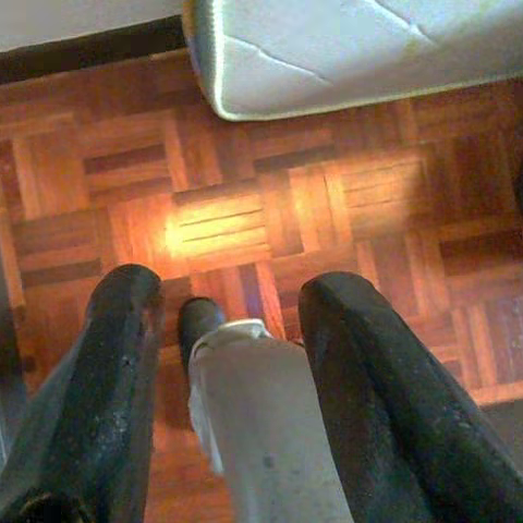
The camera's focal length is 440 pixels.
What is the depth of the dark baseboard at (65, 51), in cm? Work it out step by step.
Real size: about 3.9 cm
Endpoints: (64, 41), (69, 69)
Apparent size = sqrt((69 - 64)^2 + (69 - 41)^2) = 28 px
Distance = focal length * real size / apparent size = 440 * 3.9 / 28 = 61.3 cm
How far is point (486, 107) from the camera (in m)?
0.64
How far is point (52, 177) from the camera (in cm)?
65.2
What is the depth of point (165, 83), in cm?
64.4
